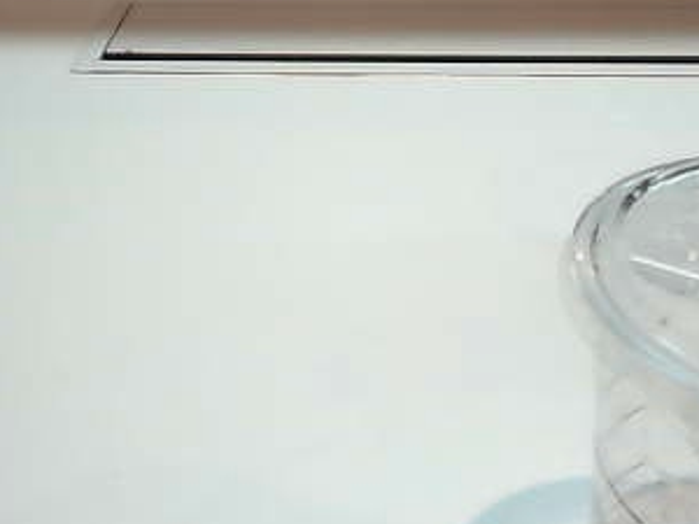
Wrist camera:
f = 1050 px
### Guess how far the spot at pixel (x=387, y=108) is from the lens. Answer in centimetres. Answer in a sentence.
The spot at pixel (x=387, y=108) lies at roughly 55.2 centimetres from the camera.

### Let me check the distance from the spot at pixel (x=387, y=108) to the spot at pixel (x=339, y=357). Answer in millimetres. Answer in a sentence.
Between the spot at pixel (x=387, y=108) and the spot at pixel (x=339, y=357), the distance is 211 millimetres.

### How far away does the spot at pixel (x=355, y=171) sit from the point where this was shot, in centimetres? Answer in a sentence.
The spot at pixel (x=355, y=171) appears at a camera distance of 49.4 centimetres.

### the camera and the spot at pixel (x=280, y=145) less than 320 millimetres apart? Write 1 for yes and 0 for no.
0

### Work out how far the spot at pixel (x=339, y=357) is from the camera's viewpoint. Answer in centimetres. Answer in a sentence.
In this image, the depth of the spot at pixel (x=339, y=357) is roughly 37.6 centimetres.

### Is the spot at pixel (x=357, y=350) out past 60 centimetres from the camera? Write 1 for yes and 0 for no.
0

